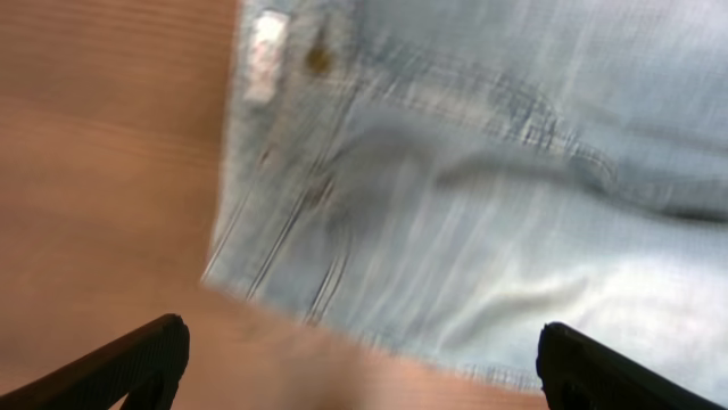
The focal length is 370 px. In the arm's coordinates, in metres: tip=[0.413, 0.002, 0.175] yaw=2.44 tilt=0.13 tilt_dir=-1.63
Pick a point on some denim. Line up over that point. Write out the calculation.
Denim: pixel (473, 186)
Where the gripper would land: (384, 165)
Error right in the picture ≈ 0.065 m
Error up in the picture ≈ -0.013 m
Picture right, in the arm's axes = (cos(yaw), sin(yaw)) = (cos(2.44), sin(2.44)) = (-0.764, 0.645)
Picture up, in the arm's axes = (-sin(yaw), cos(yaw)) = (-0.645, -0.764)
Move = error right × picture right + error up × picture up = 0.065 × (-0.764, 0.645) + (-0.013) × (-0.645, -0.764) = (-0.041, 0.052) m
Goal = tip + move = (0.413, 0.002) + (-0.041, 0.052) = (0.372, 0.054) m
Length of the move = √((-0.041)² + 0.052²) = 0.066 m
Lined up already (within 0.02 m)? 0.066 ≥ 0.02, so no
